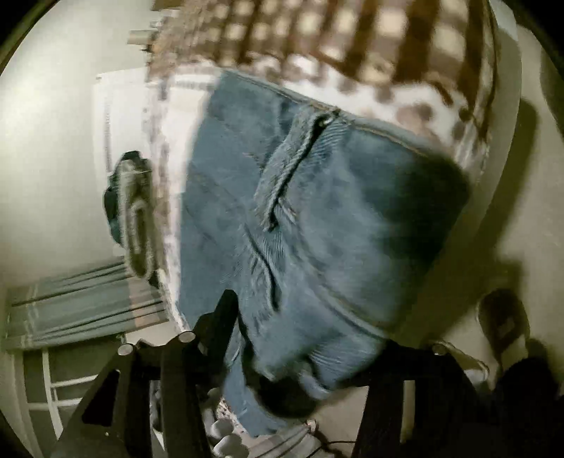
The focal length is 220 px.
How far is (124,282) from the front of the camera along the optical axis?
1738 mm

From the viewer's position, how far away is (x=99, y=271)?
5.503 feet

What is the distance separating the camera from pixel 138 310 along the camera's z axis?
1589mm

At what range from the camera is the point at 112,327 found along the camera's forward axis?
136.3 centimetres

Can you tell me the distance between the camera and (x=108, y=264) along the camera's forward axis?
1.80 meters

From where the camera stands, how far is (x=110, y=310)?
1455mm

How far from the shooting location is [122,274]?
1792 mm

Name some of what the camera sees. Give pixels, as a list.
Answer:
- pants (317, 218)
- grey-blue curtain (88, 306)
